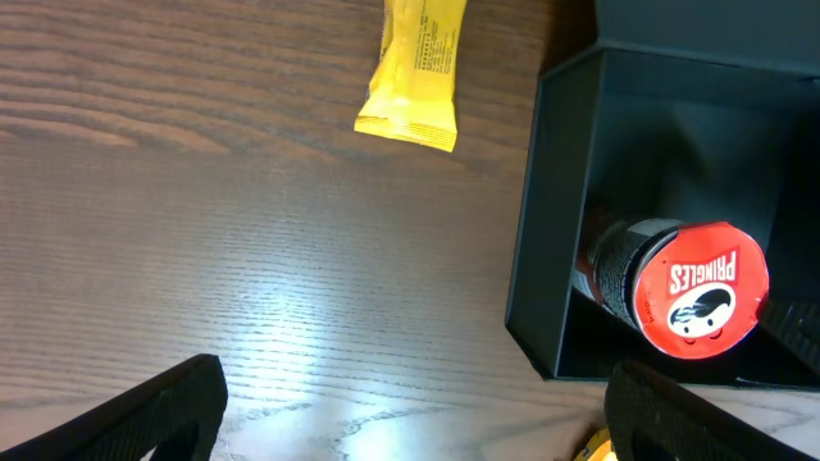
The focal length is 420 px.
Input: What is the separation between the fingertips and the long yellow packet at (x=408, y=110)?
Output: 196 mm.
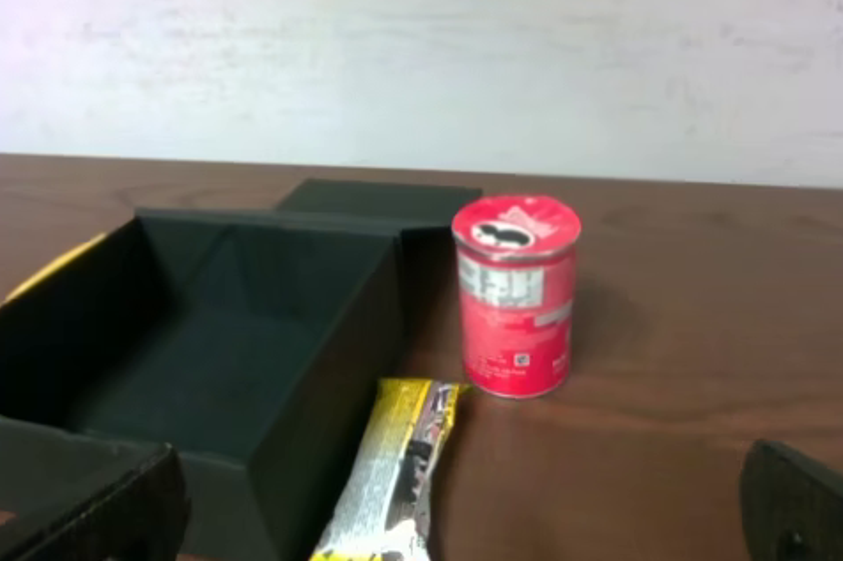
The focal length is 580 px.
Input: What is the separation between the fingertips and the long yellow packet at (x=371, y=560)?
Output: 182 mm.
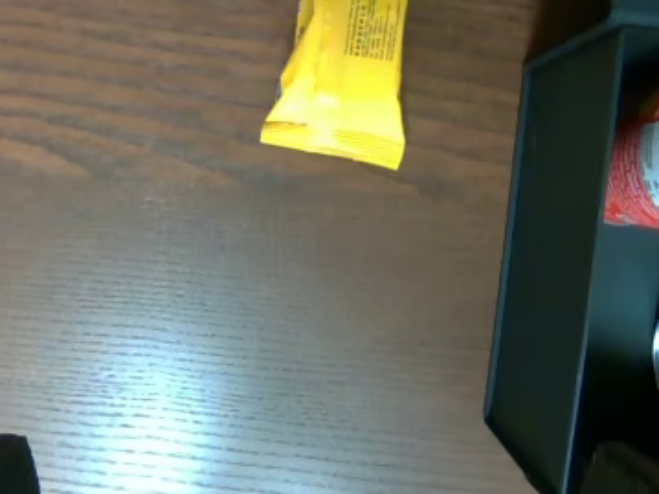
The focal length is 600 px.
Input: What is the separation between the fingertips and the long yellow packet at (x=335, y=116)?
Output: 195 mm.
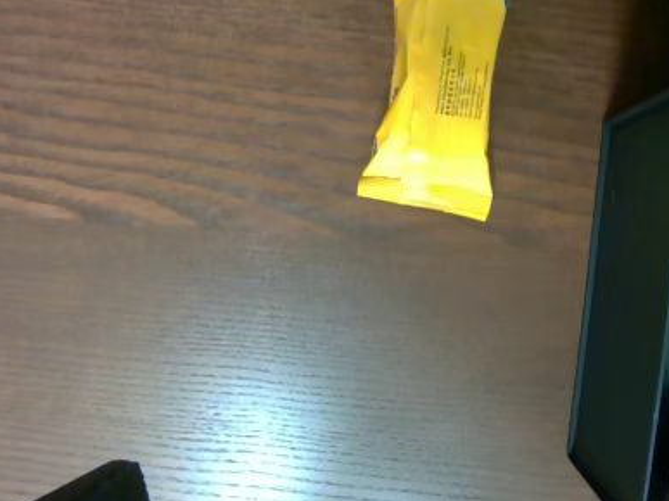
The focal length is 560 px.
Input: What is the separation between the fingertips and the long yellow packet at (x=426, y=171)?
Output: 195 mm.
